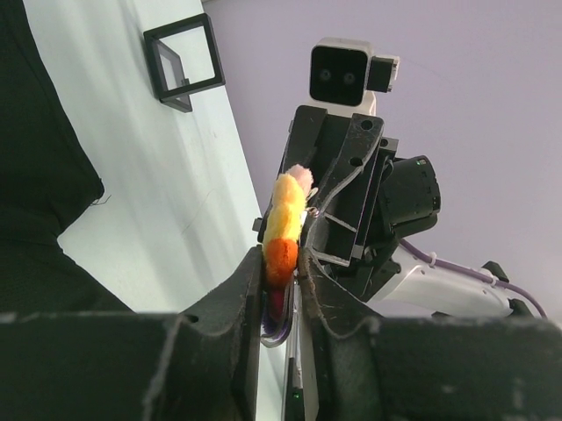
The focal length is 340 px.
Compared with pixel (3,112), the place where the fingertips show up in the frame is lower.
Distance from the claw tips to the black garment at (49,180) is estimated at 13.4 centimetres.
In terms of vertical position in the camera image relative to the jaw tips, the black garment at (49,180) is further up.
